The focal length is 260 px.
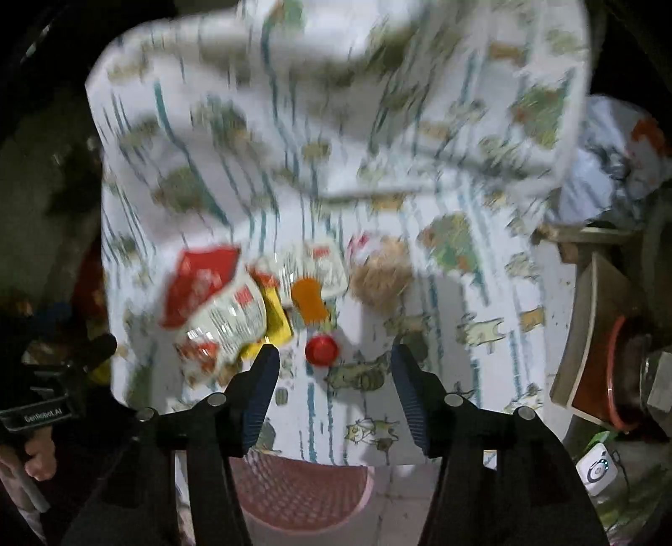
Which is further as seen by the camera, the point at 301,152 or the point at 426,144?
the point at 426,144

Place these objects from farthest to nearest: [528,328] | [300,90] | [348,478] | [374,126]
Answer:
[348,478]
[374,126]
[528,328]
[300,90]

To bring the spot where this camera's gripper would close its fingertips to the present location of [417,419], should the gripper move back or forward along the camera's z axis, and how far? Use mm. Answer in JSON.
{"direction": "back", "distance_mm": 52}

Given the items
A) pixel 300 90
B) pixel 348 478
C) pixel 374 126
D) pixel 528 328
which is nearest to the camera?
pixel 300 90

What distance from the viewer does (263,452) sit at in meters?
0.199

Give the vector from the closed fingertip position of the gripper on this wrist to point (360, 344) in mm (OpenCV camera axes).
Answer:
(22, 20, 100)

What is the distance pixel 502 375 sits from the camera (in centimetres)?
19.3

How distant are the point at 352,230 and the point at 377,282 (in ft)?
0.334

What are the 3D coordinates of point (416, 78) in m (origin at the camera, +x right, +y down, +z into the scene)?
(0.073, -0.183, 0.169)

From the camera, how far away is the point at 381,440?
192mm

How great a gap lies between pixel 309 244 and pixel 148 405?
283 millimetres

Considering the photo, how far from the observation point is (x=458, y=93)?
0.616 ft

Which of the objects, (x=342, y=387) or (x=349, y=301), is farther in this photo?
(x=349, y=301)

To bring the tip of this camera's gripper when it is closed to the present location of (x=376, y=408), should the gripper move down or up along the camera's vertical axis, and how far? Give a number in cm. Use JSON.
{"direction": "down", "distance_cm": 7.2}

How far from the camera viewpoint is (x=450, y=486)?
43 millimetres

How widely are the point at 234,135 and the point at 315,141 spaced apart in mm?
87

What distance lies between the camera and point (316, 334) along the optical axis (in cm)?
23.9

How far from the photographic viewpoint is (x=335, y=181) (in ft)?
0.833

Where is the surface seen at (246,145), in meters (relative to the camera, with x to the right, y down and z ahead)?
(-0.078, -0.120, 0.193)

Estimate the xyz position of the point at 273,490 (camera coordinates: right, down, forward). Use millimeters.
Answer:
(-112, 376, 344)

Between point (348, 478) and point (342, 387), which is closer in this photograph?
point (342, 387)

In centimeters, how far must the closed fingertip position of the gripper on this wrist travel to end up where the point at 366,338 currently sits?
10.6

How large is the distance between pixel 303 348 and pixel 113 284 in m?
0.332

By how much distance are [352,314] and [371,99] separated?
20.1 centimetres

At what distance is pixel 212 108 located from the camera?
0.517 ft

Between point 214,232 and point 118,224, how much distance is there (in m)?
0.154

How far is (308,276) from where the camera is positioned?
0.822 ft
